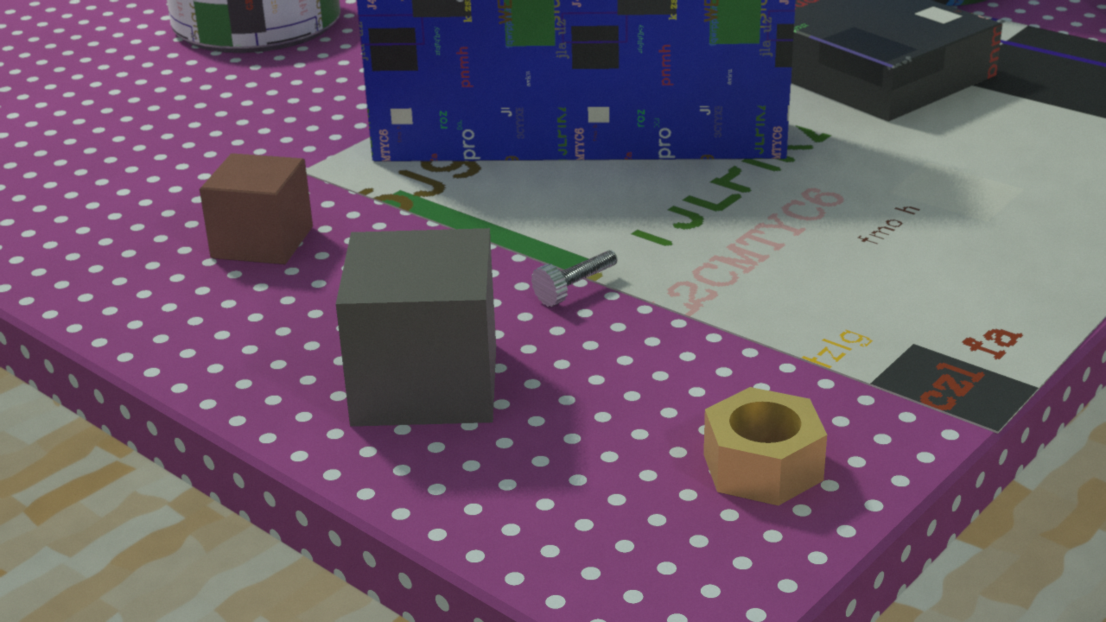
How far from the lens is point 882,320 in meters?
0.536

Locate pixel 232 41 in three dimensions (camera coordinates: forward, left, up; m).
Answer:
(0.755, 0.155, 0.130)

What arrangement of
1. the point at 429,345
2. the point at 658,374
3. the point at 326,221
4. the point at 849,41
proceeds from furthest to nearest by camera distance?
1. the point at 849,41
2. the point at 326,221
3. the point at 658,374
4. the point at 429,345

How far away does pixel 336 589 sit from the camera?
1.679 meters

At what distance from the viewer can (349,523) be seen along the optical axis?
45.5 cm

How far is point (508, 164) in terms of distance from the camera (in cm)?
64.7

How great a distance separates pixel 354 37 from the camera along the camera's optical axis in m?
0.776

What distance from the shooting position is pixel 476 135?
644 mm

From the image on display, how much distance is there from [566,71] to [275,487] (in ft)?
0.760

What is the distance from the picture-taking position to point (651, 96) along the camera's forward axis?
632mm

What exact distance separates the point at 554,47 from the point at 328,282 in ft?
0.446

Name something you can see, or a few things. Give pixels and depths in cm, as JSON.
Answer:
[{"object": "bolt", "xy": [558, 282], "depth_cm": 54.2}, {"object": "block", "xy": [257, 208], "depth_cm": 57.1}]

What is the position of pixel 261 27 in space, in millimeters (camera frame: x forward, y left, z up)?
(752, 140, 137)

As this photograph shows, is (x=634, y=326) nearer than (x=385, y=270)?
No

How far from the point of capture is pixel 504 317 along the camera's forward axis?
1.790 ft

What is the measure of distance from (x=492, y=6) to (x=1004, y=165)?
0.709 ft

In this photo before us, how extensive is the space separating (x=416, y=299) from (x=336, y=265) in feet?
0.387

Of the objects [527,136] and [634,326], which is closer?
[634,326]
